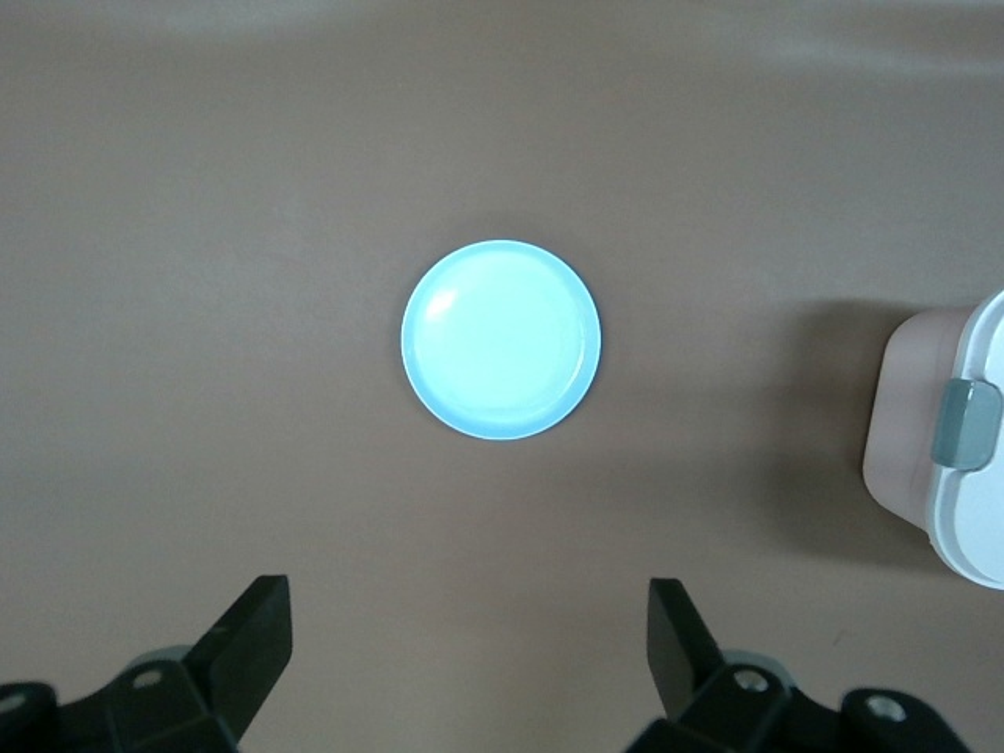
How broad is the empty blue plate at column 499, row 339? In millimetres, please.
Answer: Best guess: 189 mm.
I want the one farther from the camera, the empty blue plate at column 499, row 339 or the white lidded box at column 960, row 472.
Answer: It's the empty blue plate.
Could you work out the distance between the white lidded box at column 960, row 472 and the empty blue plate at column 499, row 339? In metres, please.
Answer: Looks like 0.382 m.
